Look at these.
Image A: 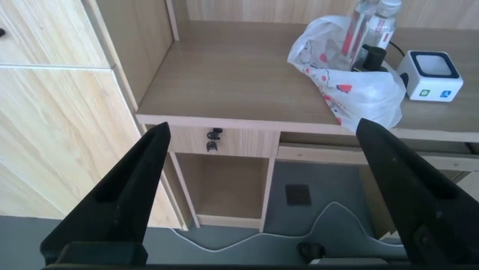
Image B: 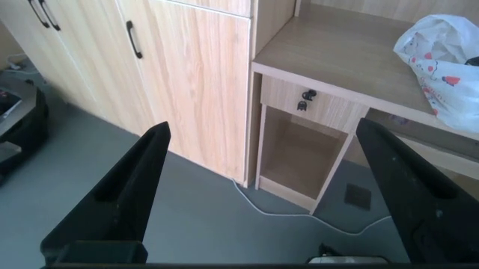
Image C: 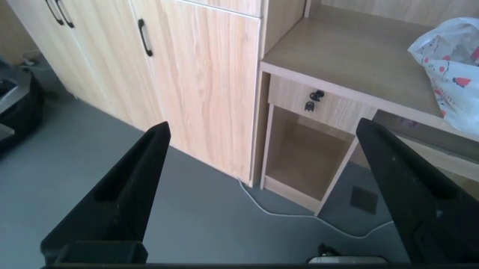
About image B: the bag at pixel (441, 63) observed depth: 19.4 inches
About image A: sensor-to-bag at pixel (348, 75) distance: 17.9 inches
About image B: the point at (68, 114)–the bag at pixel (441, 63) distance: 67.6 inches
